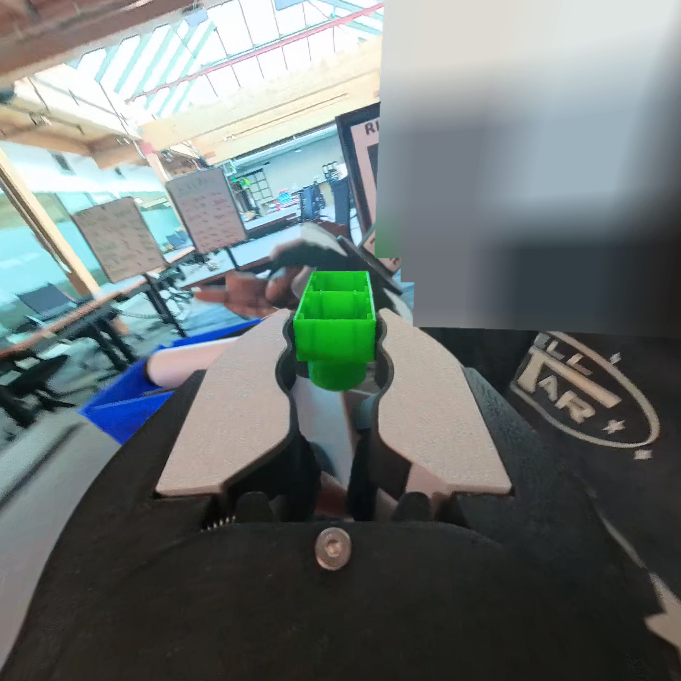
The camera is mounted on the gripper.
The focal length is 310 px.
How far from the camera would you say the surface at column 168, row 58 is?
4.42 meters.
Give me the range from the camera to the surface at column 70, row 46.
It's roughly 3.01 meters from the lens.
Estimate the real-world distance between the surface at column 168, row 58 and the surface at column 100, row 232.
That's roughly 5.05 meters.
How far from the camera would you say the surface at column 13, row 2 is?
That's 2.62 meters.
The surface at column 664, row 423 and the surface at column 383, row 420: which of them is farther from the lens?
The surface at column 664, row 423 lies farther out.
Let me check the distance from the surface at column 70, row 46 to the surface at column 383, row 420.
~5.00 meters
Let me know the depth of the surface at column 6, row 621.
I'd say 0.32 meters.
